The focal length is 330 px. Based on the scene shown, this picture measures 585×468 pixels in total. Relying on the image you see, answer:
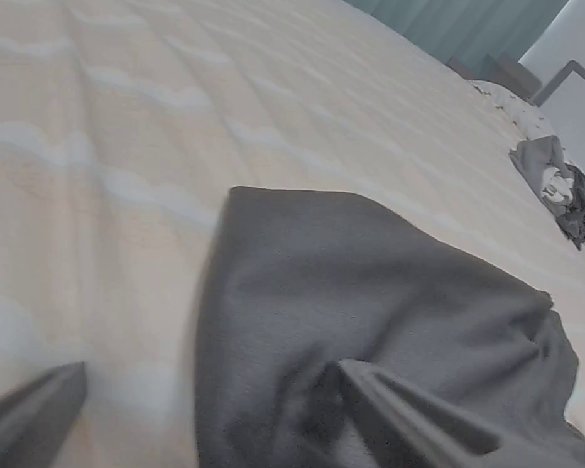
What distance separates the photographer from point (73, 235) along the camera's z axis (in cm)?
9.7

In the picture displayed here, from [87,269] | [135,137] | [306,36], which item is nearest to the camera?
[87,269]

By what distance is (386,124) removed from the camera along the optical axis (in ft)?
1.113

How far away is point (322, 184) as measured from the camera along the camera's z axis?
0.202 m

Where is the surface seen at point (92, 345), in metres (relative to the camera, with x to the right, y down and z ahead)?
(-0.059, 0.036, 0.084)

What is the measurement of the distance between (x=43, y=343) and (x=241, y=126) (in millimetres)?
158

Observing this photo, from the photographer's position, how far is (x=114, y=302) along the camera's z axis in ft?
0.313

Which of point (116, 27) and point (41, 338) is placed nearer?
point (41, 338)

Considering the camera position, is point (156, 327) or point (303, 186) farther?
point (303, 186)

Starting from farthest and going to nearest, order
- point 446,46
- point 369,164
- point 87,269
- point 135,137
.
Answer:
point 446,46
point 369,164
point 135,137
point 87,269

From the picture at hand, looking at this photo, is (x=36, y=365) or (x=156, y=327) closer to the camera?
(x=36, y=365)

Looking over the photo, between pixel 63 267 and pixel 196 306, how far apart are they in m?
0.049

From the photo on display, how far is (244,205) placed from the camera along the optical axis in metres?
0.152

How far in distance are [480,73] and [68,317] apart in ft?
7.257

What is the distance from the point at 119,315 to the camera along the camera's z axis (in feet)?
0.309

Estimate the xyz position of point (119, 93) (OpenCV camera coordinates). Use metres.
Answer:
(-0.091, -0.077, 0.150)

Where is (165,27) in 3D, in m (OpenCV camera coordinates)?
(-0.096, -0.168, 0.219)

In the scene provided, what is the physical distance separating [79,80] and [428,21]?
1823mm

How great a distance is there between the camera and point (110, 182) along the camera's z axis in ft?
0.389

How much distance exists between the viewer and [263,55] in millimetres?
281

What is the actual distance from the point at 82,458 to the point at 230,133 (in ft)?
0.546

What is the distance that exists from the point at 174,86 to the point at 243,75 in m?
0.073

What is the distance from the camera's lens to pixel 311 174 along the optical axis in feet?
0.664
